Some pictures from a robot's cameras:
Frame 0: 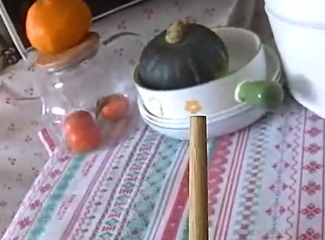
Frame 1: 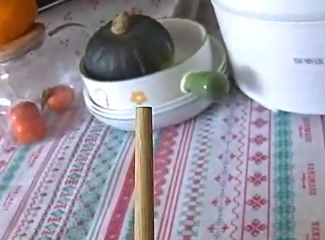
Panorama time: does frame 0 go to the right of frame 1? no
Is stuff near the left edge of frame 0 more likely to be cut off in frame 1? yes
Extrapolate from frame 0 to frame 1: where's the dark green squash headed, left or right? left
